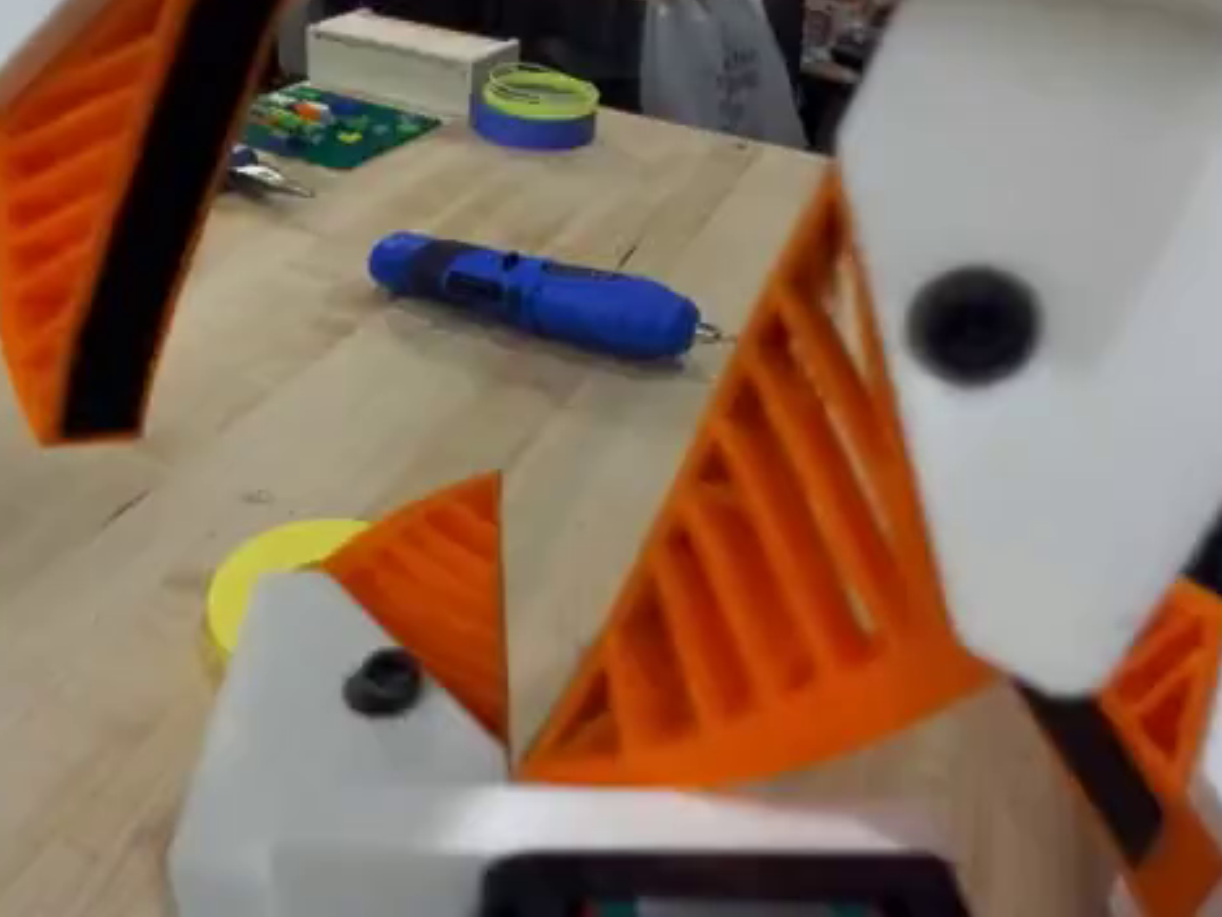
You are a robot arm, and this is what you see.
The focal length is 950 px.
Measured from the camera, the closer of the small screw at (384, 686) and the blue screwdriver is the small screw.
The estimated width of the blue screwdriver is 1.7 in.
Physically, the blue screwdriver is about 8.9 in in length.
